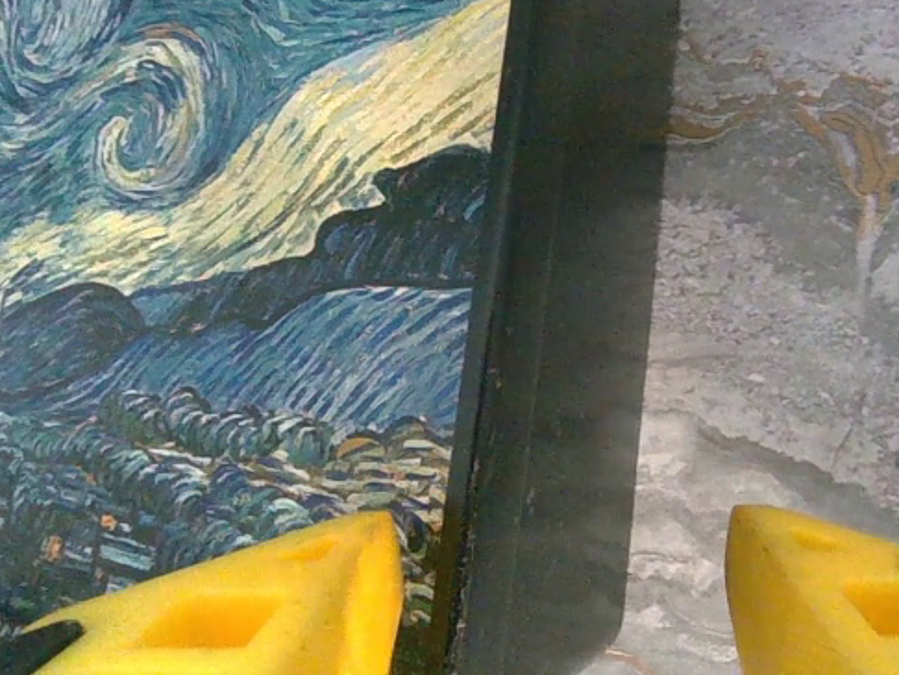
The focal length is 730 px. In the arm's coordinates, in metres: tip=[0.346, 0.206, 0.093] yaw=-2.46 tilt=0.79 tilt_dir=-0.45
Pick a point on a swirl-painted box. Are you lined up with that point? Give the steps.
Swirl-painted box: pixel (241, 198)
Spot straight below the gripper: (703, 508)
Error right in the picture ≈ -0.050 m
Error up in the picture ≈ 0.052 m
Picture right, in the arm's axes = (cos(yaw), sin(yaw)) = (cos(-2.46), sin(-2.46)) = (-0.777, -0.630)
Picture up, in the arm's axes = (-sin(yaw), cos(yaw)) = (0.630, -0.777)
Move = error right × picture right + error up × picture up = -0.050 × (-0.777, -0.630) + 0.052 × (0.630, -0.777) = (0.072, -0.009) m
Target = tip + move = (0.346, 0.206) + (0.072, -0.009) = (0.418, 0.197) m
Length of the move = √(0.072² + (-0.009)²) = 0.073 m
Lined up (within 0.02 m)? 0.073 ≥ 0.02, so no
